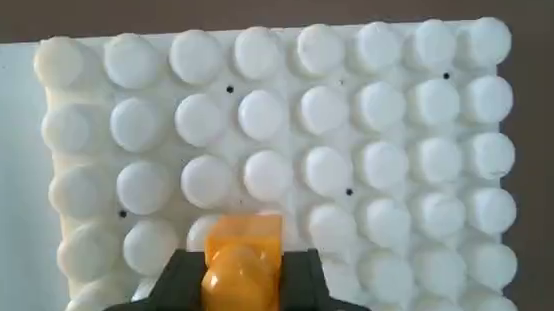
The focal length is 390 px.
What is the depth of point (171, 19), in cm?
21.9
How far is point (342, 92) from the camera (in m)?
0.206
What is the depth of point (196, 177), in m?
0.194
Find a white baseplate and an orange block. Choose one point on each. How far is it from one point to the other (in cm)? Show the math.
White baseplate: pixel (355, 131), depth ≈ 21.0 cm
Orange block: pixel (240, 284), depth ≈ 11.7 cm
Gap across the image ≈ 7.5 cm
Depth gap = 21.0 - 11.7 = 9.3 cm
Total distance = √(gap across the image² + depth gap²) = √(7.5² + 9.3²) = 11.9 cm
